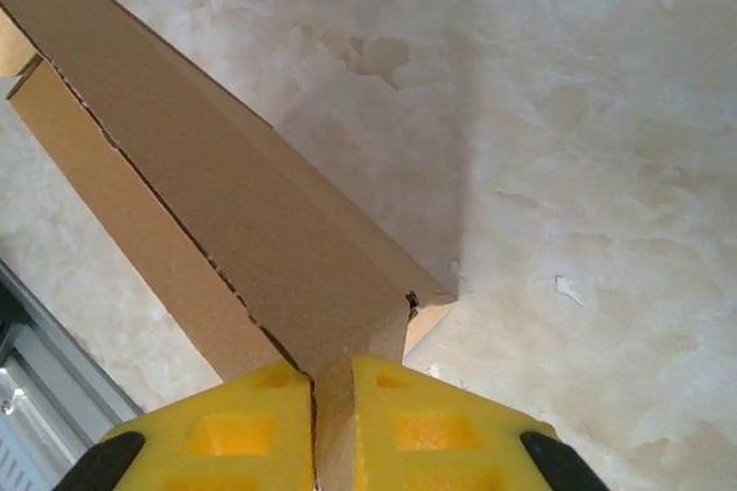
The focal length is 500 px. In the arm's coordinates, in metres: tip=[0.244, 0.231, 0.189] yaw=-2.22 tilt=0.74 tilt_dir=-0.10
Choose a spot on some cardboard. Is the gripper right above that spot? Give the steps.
Cardboard: pixel (262, 261)
Where the gripper would land: (483, 312)
Gap right in the image: about -0.011 m
Gap up in the image: about 0.022 m
Image right, in the arm's axes = (cos(yaw), sin(yaw)) = (cos(-2.22), sin(-2.22)) = (-0.605, -0.797)
Image up, in the arm's axes = (-sin(yaw), cos(yaw)) = (0.797, -0.605)
Move = gap right * image right + gap up * image up = -0.011 * (-0.605, -0.797) + 0.022 * (0.797, -0.605) = (0.024, -0.005) m
Target = tip + move = (0.244, 0.231) + (0.024, -0.005) = (0.268, 0.226) m
Distance to move = sqrt(0.024^2 + (-0.005)^2) = 0.025 m
Lined up (within 0.02 m)? 0.025 >= 0.02, so no
